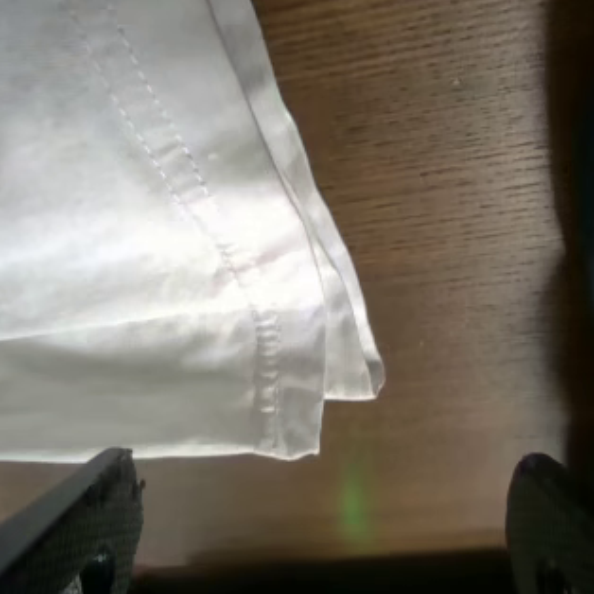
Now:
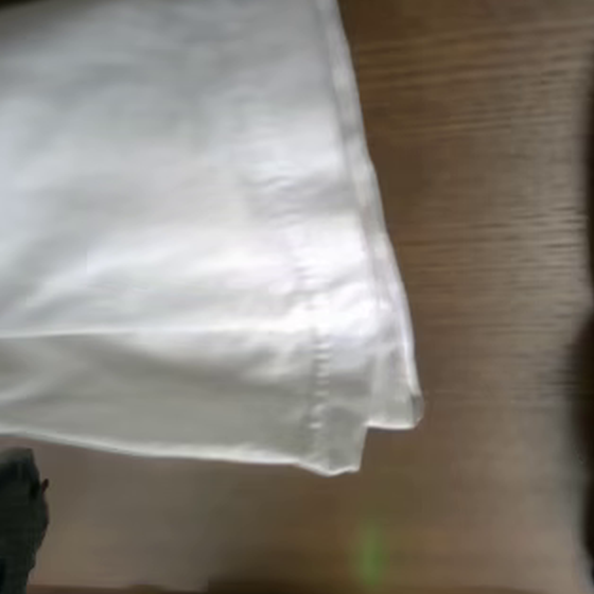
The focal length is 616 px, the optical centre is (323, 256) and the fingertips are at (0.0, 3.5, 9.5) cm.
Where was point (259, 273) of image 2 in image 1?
[176, 254]
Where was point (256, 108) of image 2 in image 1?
[131, 62]
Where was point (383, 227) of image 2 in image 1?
[313, 186]
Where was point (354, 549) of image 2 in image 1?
[338, 510]
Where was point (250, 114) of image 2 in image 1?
[125, 70]
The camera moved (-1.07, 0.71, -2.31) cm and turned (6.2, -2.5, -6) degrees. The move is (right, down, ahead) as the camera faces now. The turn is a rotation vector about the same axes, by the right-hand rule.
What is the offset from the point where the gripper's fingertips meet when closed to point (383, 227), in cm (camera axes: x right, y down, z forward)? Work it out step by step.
Same point in image 1: (313, 186)
Lens distortion: small
With the camera's turn undone = (313, 186) rotated by (-6.2, 2.5, 6) degrees = (344, 254)
Shift in x = 344 - 383 = -39 px
Pixels from centre = 344 - 323 = 21 px
Depth = (focal length * move right - pixels from centre * move ahead) / shift = (616 * (-1.07) - 21 * (-2.31)) / (-39) = (-659.12 - (-48.51)) / (-39) = -610.61 / (-39) = 15.7 cm
Right of the camera = (x - centre x) * depth / focal length = (383 - 323) * 15.7 / 616 = 1.5 cm
Down from the camera = (y - centre y) * depth / focal length = (227 - 256) * 15.7 / 616 = -0.7 cm
Offset = (right, down, depth) - fingertips = (1.5, -0.7, 15.7) - (0.0, 3.5, 9.5) = (1.5, -4.2, 6.2) cm
Would the fingertips close on that exact spot? no
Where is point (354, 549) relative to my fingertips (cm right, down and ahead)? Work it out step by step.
Same point in image 1: (338, 510)
Lens distortion: small
With the camera's turn undone = (338, 510) rotated by (-6.2, 2.5, 6) degrees = (335, 594)
Shift in y = 594 - 549 = 45 px
Pixels from centre = 594 - 256 = 338 px
Depth = (focal length * move down - pixels from centre * move ahead) / shift = (616 * 0.71 - 338 * (-2.31)) / 45 = (437.36 - (-780.78)) / 45 = 1218.14 / 45 = 27.1 cm
Right of the camera = (x - centre x) * depth / focal length = (354 - 323) * 27.1 / 616 = 1.4 cm
Down from the camera = (y - centre y) * depth / focal length = (549 - 256) * 27.1 / 616 = 12.9 cm
Offset = (right, down, depth) - fingertips = (1.4, 12.9, 27.1) - (0.0, 3.5, 9.5) = (1.4, 9.4, 17.6) cm
Would the fingertips close on that exact spot? no
